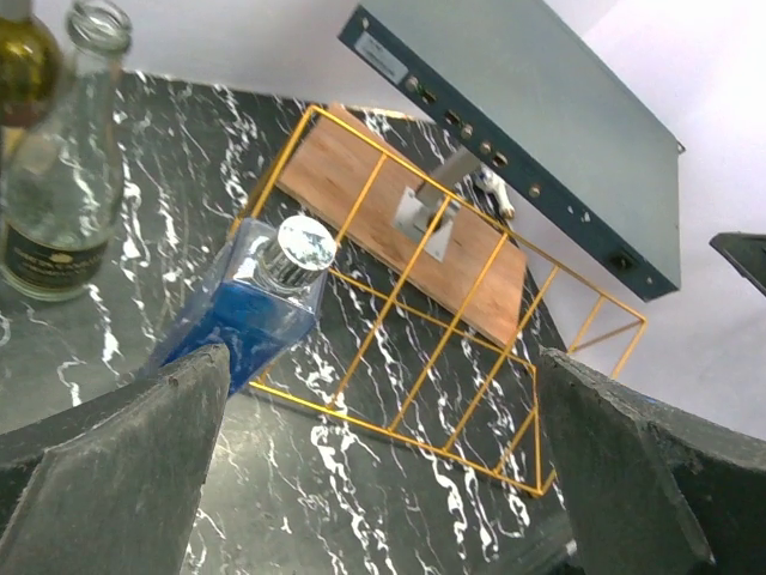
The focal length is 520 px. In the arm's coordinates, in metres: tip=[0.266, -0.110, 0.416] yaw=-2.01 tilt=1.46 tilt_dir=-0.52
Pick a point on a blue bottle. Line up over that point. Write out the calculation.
Blue bottle: at (250, 310)
Spot straight below the gripper: (105, 523)
Gap right in the picture: about 0.007 m
Gap up in the picture: about 0.084 m
Picture right, in the arm's axes = (cos(yaw), sin(yaw)) = (cos(-2.01), sin(-2.01)) = (-0.425, -0.905)
Picture up, in the arm's axes = (-sin(yaw), cos(yaw)) = (0.905, -0.425)
Move = gap right * picture right + gap up * picture up = 0.007 * (-0.425, -0.905) + 0.084 * (0.905, -0.425) = (0.073, -0.042) m
Goal = tip + move = (0.266, -0.110) + (0.073, -0.042) = (0.339, -0.152) m
Length of the move = sqrt(0.073^2 + (-0.042)^2) = 0.084 m
Lined up to begin with (within 0.02 m)? 0.084 >= 0.02, so no
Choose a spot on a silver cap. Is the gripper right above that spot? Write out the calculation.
Silver cap: at (297, 254)
Spot straight below the gripper: (105, 523)
Gap right in the picture: about 0.013 m
Gap up in the picture: about 0.100 m
Picture right, in the arm's axes = (cos(yaw), sin(yaw)) = (cos(-2.01), sin(-2.01)) = (-0.425, -0.905)
Picture up, in the arm's axes = (-sin(yaw), cos(yaw)) = (0.905, -0.425)
Move = gap right * picture right + gap up * picture up = 0.013 * (-0.425, -0.905) + 0.100 * (0.905, -0.425) = (0.085, -0.054) m
Goal = tip + move = (0.266, -0.110) + (0.085, -0.054) = (0.351, -0.164) m
Length of the move = sqrt(0.085^2 + (-0.054)^2) = 0.101 m
Lined up (within 0.02 m)? 0.101 >= 0.02, so no
